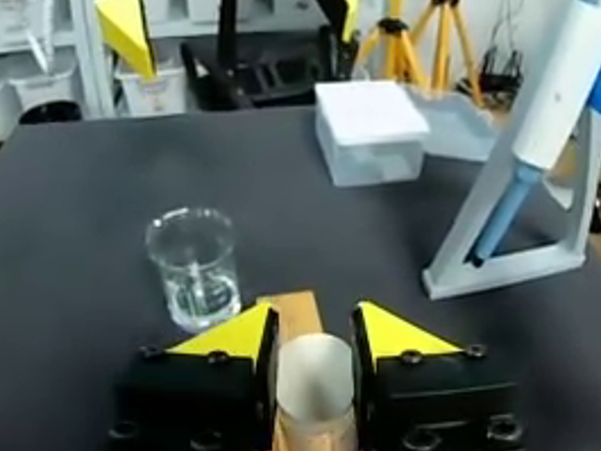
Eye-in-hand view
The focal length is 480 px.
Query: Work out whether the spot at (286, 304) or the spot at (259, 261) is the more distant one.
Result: The more distant is the spot at (259, 261).
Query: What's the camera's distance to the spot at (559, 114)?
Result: It's roughly 0.237 meters from the lens.
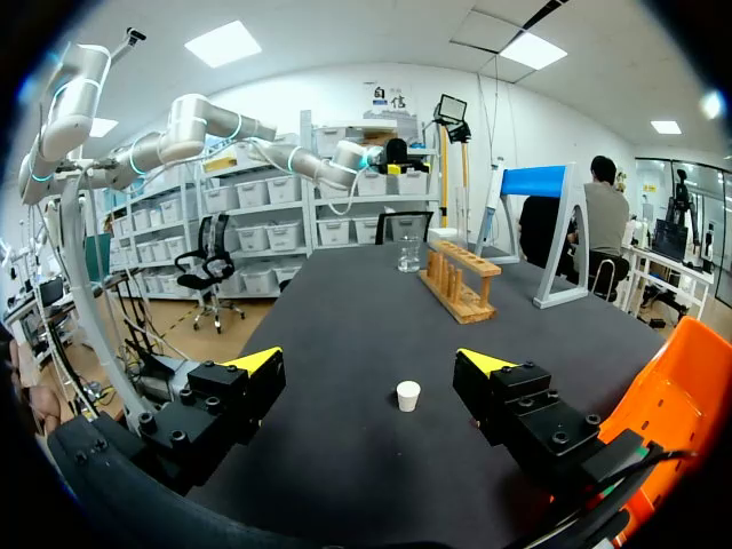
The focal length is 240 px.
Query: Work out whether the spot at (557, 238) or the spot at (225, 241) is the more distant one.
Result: The more distant is the spot at (225, 241).
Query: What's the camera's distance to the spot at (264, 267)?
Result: It's roughly 2.274 meters from the lens.
